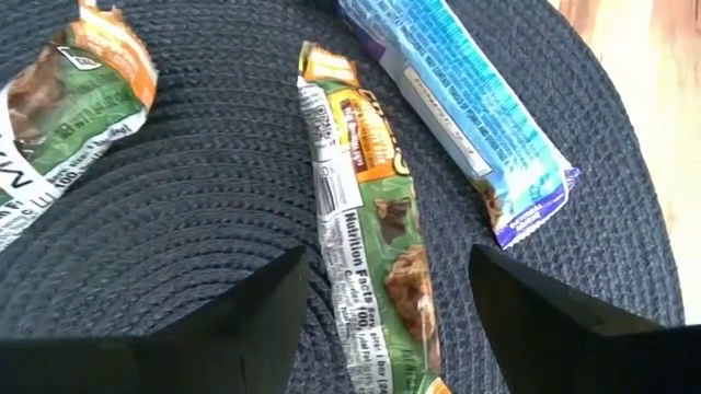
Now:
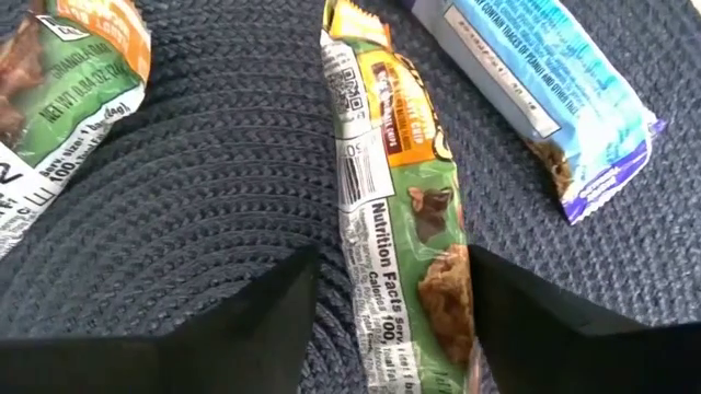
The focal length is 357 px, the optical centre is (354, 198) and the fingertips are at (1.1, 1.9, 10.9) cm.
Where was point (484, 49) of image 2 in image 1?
[434, 102]
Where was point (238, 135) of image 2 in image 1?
[224, 156]
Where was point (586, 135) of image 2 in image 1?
[512, 177]
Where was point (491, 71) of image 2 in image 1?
[439, 120]
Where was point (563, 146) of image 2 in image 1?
[494, 185]
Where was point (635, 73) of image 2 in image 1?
[562, 127]
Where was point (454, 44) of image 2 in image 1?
[411, 94]
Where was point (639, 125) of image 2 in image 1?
[556, 171]
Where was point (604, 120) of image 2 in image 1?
[527, 166]
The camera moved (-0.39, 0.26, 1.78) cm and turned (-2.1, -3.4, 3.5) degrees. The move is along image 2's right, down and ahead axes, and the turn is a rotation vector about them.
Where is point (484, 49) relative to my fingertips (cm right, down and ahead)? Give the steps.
In image 1: (434, 102)
Lens distortion: small
Without the rotation = (434, 102) rotated by (2.1, 3.4, -3.5) degrees = (451, 81)
Disparity in x = 451 - 484 = -33 px
Pixels from centre = 451 - 354 = 97 px
Depth = (focal length × move right - pixels from centre × move ahead) / disparity = (357 × (-0.39) - 97 × 1.78) / (-33) = (-139.23 - 172.66) / (-33) = -311.89 / (-33) = 9.5 cm
Right of the camera = (x - centre x) × depth / focal length = (484 - 354) × 9.5 / 357 = 3.5 cm
Down from the camera = (y - centre y) × depth / focal length = (49 - 198) × 9.5 / 357 = -4.0 cm
Offset = (right, down, depth) - fingertips = (3.5, -4.0, 9.5) - (1.1, 1.9, 10.9) = (2.4, -5.9, -1.4) cm
If I closed now, would that point be between the fingertips? no
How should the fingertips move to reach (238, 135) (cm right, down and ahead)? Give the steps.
In image 1: (224, 156)
Lens distortion: small, but there's too little parallax to triangulate reliably
Depth by eye ≈ 10.9 cm
Right of the camera = (x - centre x) × depth / focal length = (238 - 354) × 10.9 / 357 = -3.5 cm
Down from the camera = (y - centre y) × depth / focal length = (135 - 198) × 10.9 / 357 = -1.9 cm
Offset = (right, down, depth) - fingertips = (-3.5, -1.9, 10.9) - (1.1, 1.9, 10.9) = (-4.6, -3.8, 0.0) cm
If I closed now, would that point be between the fingertips? no
